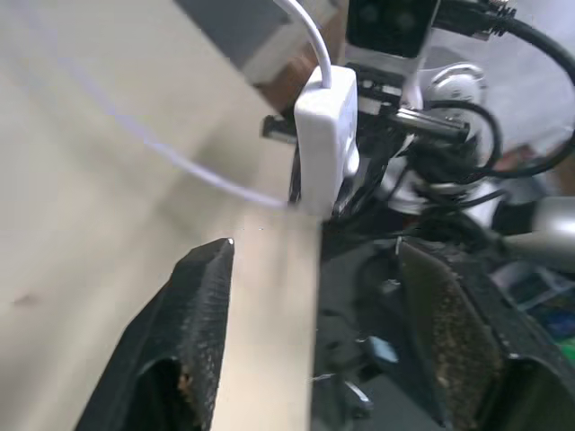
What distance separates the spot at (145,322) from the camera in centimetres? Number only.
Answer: 6.5
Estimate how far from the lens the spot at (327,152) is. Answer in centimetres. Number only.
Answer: 12.4
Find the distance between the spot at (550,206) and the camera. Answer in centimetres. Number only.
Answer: 30.3
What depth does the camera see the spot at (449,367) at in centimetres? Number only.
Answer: 7.1
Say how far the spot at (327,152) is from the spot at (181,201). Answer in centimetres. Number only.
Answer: 16.5
